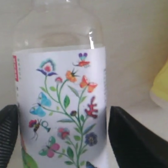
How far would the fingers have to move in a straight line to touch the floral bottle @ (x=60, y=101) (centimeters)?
1.7 cm
